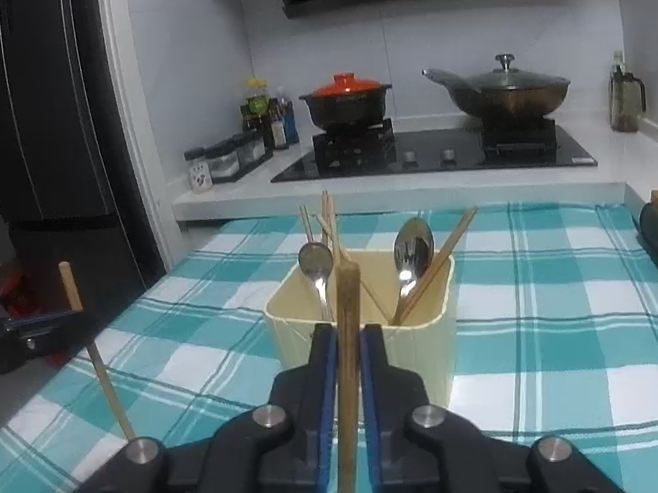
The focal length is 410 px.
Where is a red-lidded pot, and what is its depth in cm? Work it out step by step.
Position in the image: (350, 102)
Endpoints: (307, 104), (384, 98)
Span in the image = √((384 − 307)² + (104 − 98)²) = 77 px
True span ≈ 20.1 cm
Depth = focal length × true span / span in the image = 410 × 20.1 / 77 = 107.0 cm
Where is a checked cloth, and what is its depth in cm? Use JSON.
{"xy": [577, 341], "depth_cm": 40.0}
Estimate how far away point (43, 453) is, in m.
0.333
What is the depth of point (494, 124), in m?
0.919
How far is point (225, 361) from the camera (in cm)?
48.2
